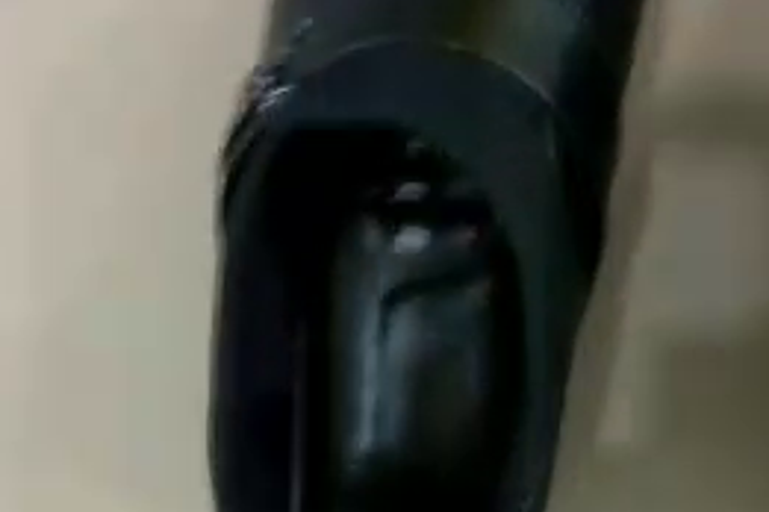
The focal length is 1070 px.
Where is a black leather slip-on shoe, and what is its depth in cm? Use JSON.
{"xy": [372, 260], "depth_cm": 24.0}
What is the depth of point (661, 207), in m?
0.26
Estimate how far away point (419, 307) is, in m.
0.24
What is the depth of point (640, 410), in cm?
27.1
